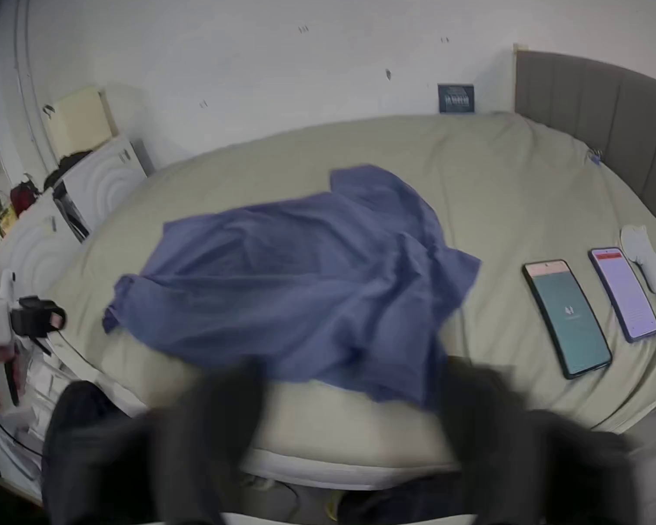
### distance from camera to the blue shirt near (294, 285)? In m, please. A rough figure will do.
0.30 metres

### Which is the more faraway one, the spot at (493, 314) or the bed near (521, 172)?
the bed near (521, 172)

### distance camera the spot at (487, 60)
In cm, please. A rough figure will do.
69 centimetres

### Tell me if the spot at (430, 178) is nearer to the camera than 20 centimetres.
no

